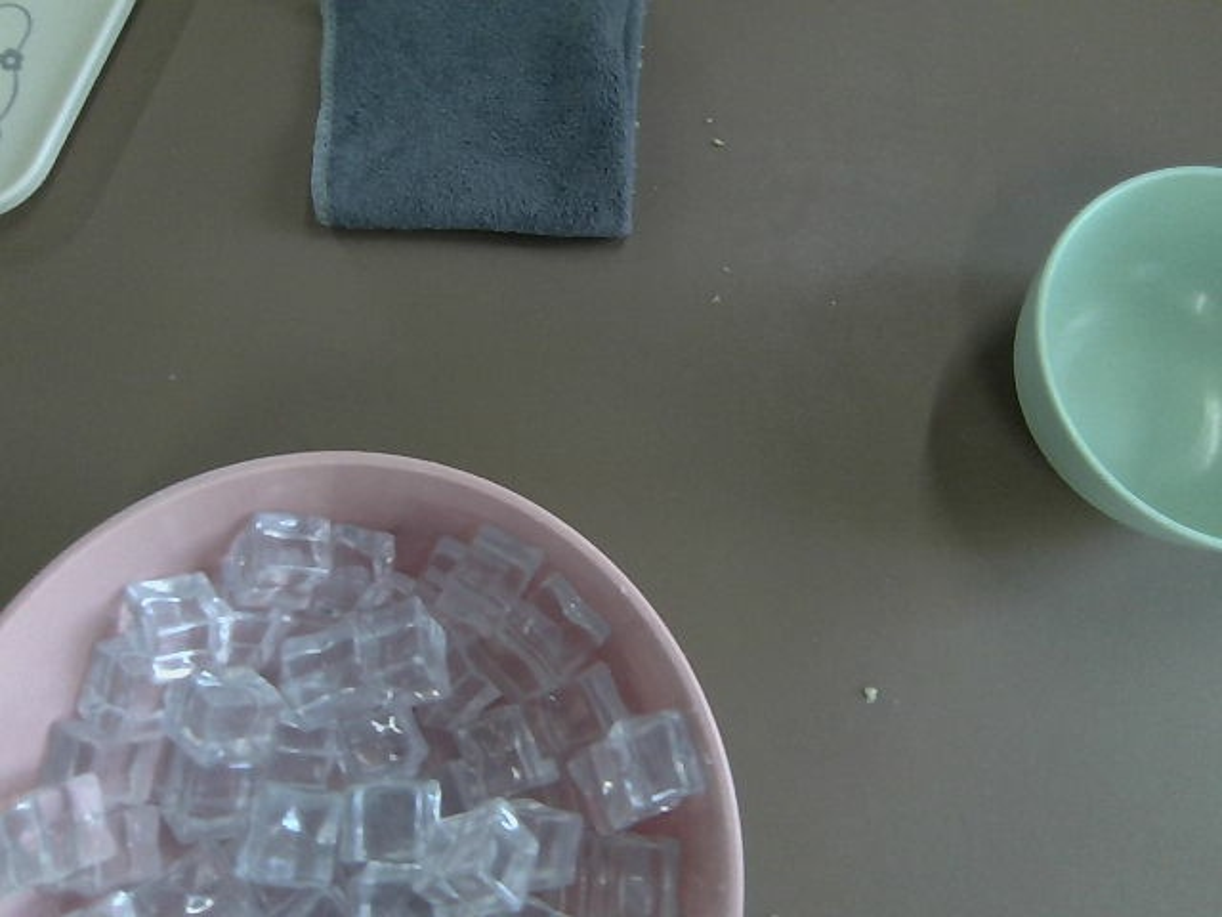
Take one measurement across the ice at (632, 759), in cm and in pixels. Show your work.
Actual span ≈ 2.4 cm
Edges: (617, 722), (654, 814)
Span in pixels = sqrt((654 - 617)^2 + (814 - 722)^2) = 99 px
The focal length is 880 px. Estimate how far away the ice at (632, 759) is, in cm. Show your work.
Distance = focal length * actual span / span in pixels = 880 * 2.4 / 99 = 21.3 cm
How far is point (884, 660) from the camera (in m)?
0.32
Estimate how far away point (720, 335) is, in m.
0.35
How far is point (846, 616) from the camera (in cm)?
32.4
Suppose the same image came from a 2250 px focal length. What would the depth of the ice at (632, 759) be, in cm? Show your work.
Distance = focal length * actual span / span in pixels = 2250 * 2.4 / 99 = 54.5 cm
